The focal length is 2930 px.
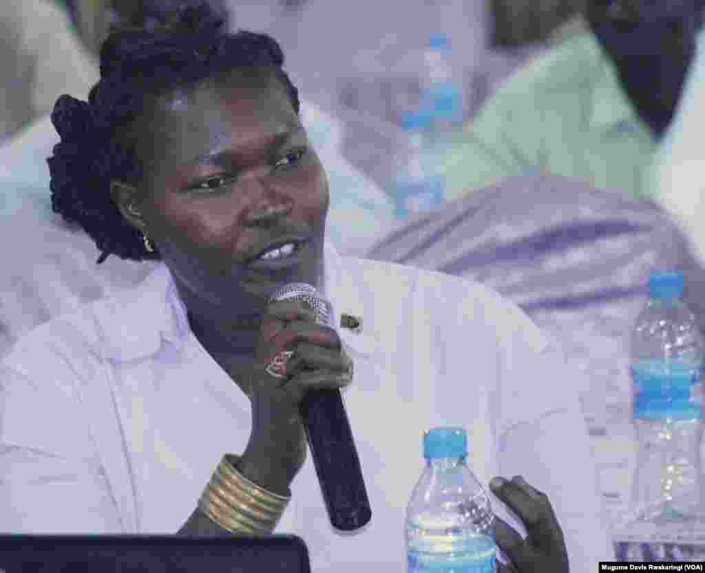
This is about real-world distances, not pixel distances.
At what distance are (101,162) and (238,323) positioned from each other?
27 cm

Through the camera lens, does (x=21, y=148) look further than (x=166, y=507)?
Yes

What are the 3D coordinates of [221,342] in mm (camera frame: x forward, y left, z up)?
(3754, 168, -72)

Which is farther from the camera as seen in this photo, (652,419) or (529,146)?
(529,146)

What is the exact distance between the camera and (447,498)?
10.9 feet

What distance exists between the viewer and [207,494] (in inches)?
123

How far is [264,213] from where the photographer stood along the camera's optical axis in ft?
10.8

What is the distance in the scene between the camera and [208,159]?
11.1 ft

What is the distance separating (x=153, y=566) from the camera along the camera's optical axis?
230 cm

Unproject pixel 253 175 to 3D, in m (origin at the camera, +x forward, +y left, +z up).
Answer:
(3.38, 0.11, 0.13)

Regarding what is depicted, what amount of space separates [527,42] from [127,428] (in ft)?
24.3

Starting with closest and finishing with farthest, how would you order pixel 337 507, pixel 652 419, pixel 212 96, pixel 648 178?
pixel 337 507
pixel 212 96
pixel 652 419
pixel 648 178

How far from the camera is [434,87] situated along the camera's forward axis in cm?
1022

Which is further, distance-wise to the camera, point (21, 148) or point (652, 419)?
point (21, 148)

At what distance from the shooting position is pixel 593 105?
837 centimetres

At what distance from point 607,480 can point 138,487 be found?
4.62 ft

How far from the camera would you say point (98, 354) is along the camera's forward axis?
3.72m

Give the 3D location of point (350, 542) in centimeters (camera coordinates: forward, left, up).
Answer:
(358, 0, -31)

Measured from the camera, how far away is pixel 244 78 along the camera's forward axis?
349 centimetres

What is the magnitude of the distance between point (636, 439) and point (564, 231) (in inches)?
39.1

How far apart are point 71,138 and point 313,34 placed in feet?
23.3

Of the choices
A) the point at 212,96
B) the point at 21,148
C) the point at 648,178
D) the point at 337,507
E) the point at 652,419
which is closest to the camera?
the point at 337,507

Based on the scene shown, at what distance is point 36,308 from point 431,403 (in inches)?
69.5
